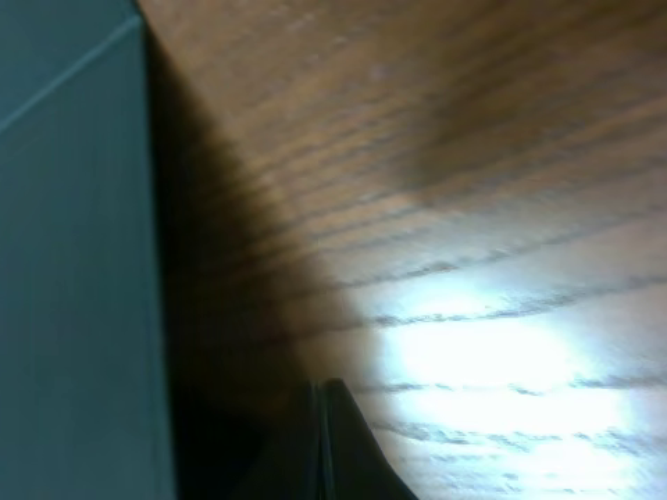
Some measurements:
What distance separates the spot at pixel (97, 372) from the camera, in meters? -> 0.138 meters
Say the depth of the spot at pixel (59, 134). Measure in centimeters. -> 15.9 centimeters
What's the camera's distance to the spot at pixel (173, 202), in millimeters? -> 161 millimeters
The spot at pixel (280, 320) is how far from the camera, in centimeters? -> 16.1 centimeters
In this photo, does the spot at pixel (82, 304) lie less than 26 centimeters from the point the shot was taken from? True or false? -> true
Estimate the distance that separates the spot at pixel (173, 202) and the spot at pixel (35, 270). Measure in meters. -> 0.057 meters
